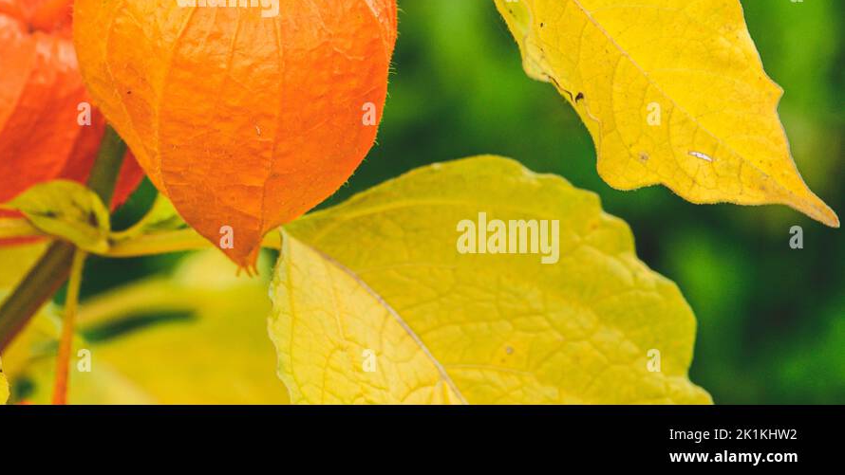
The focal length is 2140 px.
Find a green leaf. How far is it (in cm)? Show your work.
Location: (478, 304)
Endpoints: (273, 283), (692, 316)
Size in the image = √((692 - 273)² + (316 - 283)²) = 420 px
Physical size ≈ 6.9 cm
Depth = focal length · physical size / size in the image = 2140 · 6.9 / 420 = 35.2 cm
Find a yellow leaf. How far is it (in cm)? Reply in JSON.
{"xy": [629, 12], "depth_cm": 30.7}
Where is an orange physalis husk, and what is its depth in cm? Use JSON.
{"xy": [240, 63], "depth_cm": 28.7}
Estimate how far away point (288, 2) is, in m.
0.290
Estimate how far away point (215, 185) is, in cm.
29.6
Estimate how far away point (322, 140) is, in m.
0.294
